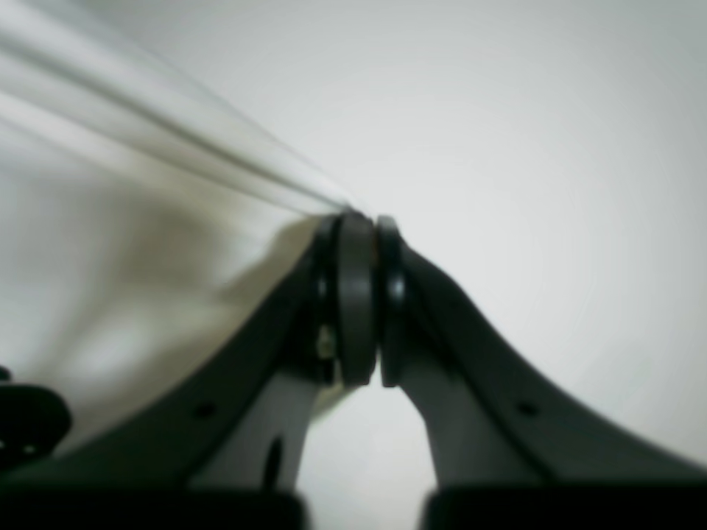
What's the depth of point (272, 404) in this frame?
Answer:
2.7 in
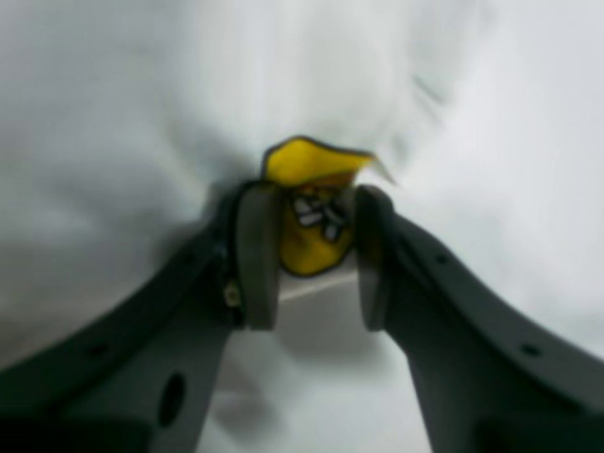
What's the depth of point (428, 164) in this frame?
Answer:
4.4 in
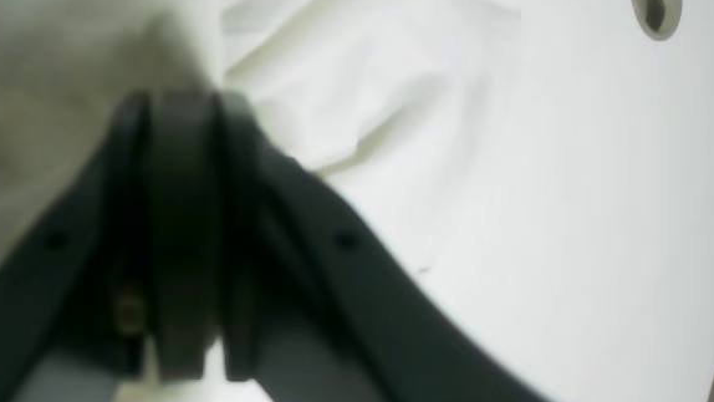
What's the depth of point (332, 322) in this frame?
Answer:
3.0 in
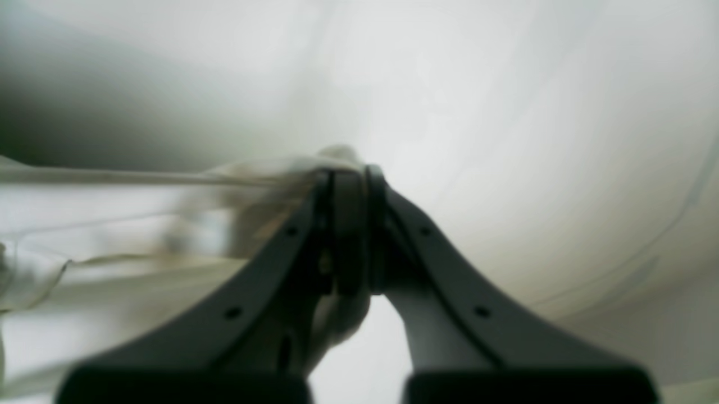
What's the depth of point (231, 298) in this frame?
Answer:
2.4 in
